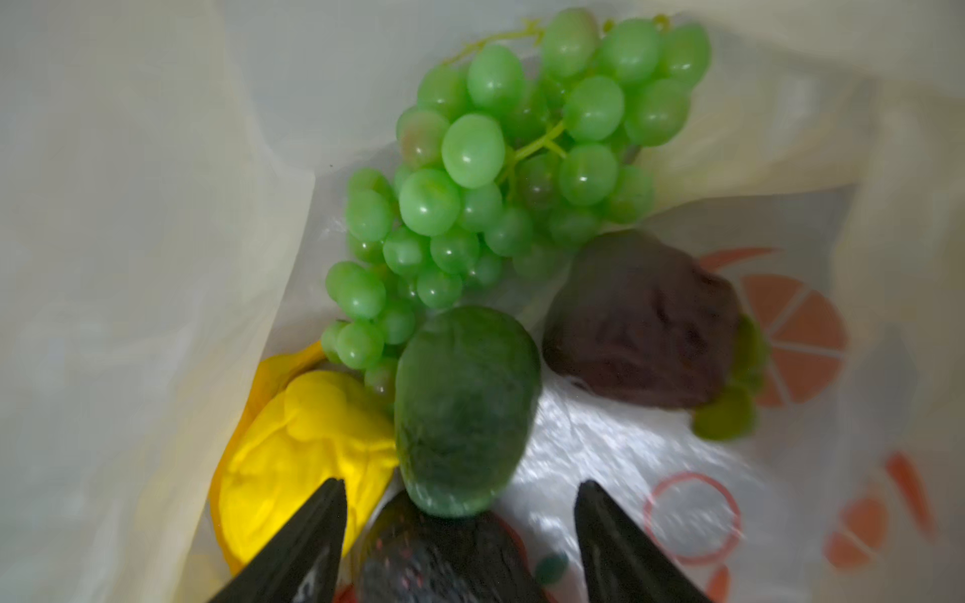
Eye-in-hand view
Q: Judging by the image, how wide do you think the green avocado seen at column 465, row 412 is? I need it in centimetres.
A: 4.9
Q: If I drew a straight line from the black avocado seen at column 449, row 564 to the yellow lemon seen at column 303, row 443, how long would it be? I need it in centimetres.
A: 6.6
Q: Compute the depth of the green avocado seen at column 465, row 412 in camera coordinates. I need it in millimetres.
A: 109
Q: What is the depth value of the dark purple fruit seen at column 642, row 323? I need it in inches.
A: 3.6
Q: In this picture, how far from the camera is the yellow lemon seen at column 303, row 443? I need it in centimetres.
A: 12.4
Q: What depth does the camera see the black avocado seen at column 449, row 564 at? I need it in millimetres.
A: 119
